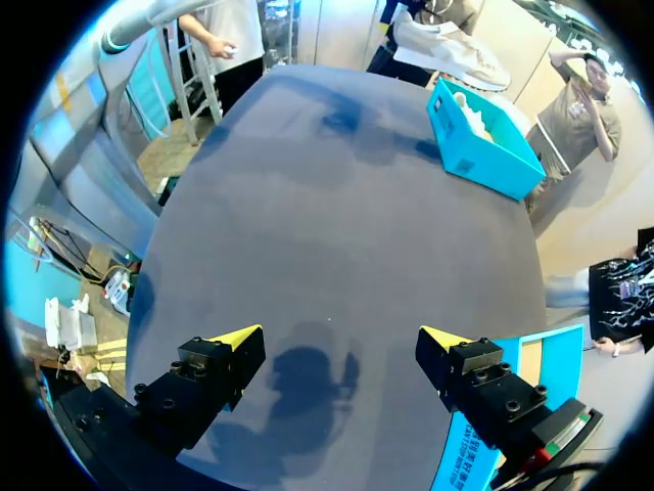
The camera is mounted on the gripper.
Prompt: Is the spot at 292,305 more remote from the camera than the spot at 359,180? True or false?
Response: false

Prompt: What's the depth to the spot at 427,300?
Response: 34.8 centimeters

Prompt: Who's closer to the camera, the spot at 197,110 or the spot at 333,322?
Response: the spot at 333,322

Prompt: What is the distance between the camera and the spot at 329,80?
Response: 61.8 centimeters

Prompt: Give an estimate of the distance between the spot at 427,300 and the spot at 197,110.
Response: 226.7 centimeters

